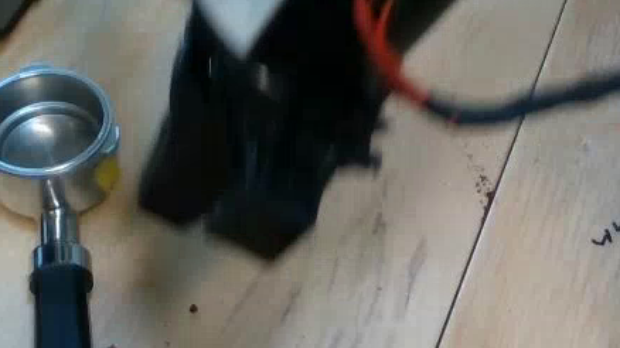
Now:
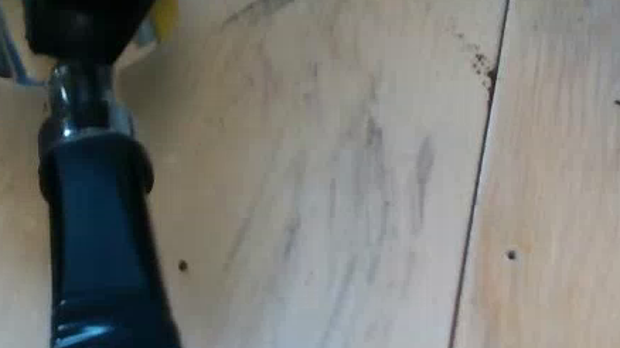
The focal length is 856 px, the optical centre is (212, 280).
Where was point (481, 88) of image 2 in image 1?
[479, 205]
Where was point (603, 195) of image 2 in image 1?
[564, 319]
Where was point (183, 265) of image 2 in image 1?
[193, 308]
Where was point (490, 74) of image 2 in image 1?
[489, 194]
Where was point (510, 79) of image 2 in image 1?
[504, 203]
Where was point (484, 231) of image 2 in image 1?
[457, 330]
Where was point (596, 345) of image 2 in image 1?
out of view
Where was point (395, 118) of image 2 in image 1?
[400, 216]
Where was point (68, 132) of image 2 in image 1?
moved
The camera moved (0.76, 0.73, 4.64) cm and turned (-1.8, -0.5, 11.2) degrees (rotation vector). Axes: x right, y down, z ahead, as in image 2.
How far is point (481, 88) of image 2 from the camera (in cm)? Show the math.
Match in image 1: (479, 205)
Lens distortion: small
Corrected for the turn = (479, 205) rotated by (1.8, 0.5, -11.2) degrees = (466, 126)
Shift in y = 126 - 88 = 38 px
Pixels from centre = 126 - 280 = -154 px
Depth = (focal length * move down - pixels from centre * move ahead) / shift = (856 * 0.73 - (-154) * 4.64) / 38 = (624.88 - (-714.56)) / 38 = 1339.44 / 38 = 35.2 cm
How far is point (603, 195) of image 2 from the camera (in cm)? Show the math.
Match in image 1: (564, 319)
Lens distortion: small
Corrected for the turn = (564, 319) rotated by (1.8, 0.5, -11.2) degrees = (571, 222)
Shift in x = 571 - 603 = -32 px
Pixels from centre = 571 - 212 = 359 px
Depth = (focal length * move right - pixels from centre * move ahead) / shift = (856 * 0.76 - 359 * 4.64) / (-32) = (650.56 - 1665.76) / (-32) = -1015.2 / (-32) = 31.7 cm
